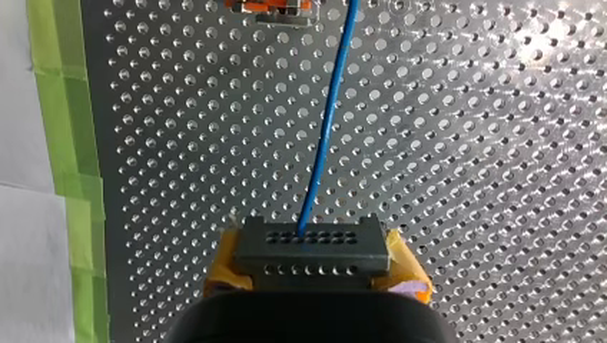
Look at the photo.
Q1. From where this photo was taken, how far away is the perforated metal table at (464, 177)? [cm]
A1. 37.8 cm

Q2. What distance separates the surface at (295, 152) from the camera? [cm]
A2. 38.8 cm

